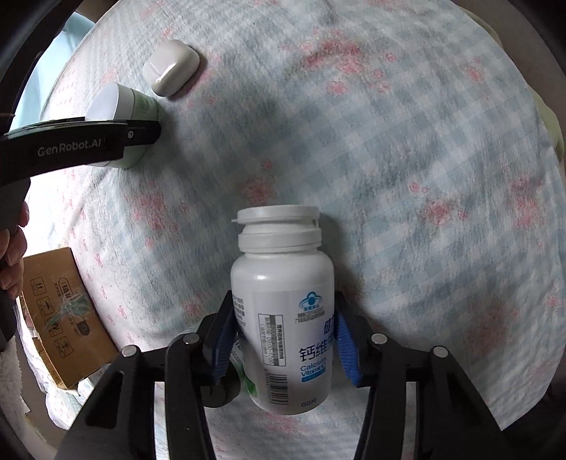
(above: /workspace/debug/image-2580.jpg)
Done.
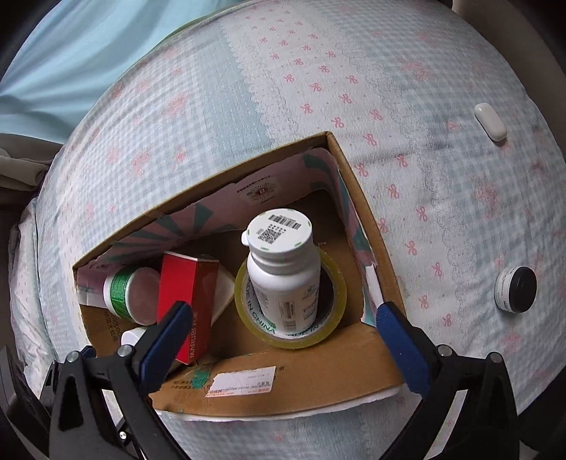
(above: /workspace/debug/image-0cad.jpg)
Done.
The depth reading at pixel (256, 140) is twenty-seven centimetres.
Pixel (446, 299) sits eighteen centimetres from the camera.
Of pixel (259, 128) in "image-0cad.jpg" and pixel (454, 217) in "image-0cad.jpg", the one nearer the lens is pixel (454, 217) in "image-0cad.jpg".
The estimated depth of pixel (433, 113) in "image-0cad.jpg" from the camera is nineteen centimetres.
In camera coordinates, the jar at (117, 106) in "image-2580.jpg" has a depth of ten centimetres.
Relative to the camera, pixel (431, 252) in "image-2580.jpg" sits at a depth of nine centimetres.
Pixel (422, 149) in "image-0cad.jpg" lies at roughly twenty centimetres from the camera.
